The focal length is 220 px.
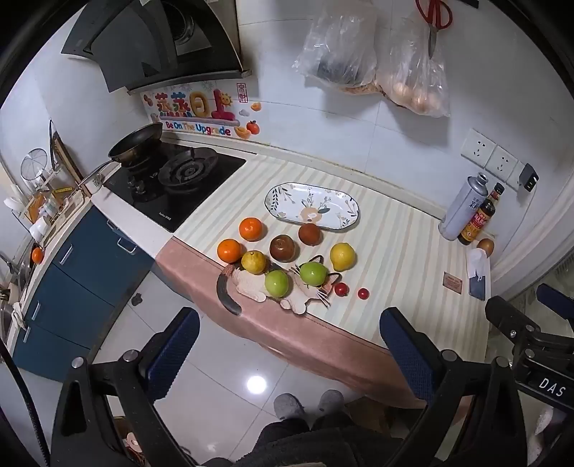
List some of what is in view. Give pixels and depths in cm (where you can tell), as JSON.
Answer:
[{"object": "gas stove", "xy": [172, 183], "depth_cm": 71.3}, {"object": "empty oval floral plate", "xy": [311, 206], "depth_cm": 64.8}, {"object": "pan", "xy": [136, 143]}, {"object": "cat-shaped mat", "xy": [287, 291], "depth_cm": 50.6}]

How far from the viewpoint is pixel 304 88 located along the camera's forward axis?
1.759 feet

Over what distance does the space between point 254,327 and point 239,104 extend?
2.435ft

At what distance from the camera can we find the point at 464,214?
1.578 ft

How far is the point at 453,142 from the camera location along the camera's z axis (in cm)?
42.6

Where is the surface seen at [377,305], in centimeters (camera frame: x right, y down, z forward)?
(21.1, 14.5, 47.8)

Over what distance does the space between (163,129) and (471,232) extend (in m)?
1.509

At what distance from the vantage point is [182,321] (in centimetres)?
9.4

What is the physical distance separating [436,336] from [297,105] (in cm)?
76.4

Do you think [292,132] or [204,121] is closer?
[292,132]

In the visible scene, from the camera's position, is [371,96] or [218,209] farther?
[218,209]

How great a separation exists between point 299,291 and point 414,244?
36.4cm

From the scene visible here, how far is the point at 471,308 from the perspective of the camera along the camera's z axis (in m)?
0.445

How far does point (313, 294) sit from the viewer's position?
50.0 centimetres

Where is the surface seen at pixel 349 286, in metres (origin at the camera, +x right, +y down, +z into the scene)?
(0.148, 0.101, 0.510)

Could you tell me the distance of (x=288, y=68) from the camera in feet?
1.644

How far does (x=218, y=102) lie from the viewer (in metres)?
0.708

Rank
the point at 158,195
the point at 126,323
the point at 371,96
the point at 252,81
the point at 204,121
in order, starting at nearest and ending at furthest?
the point at 371,96 → the point at 252,81 → the point at 158,195 → the point at 204,121 → the point at 126,323
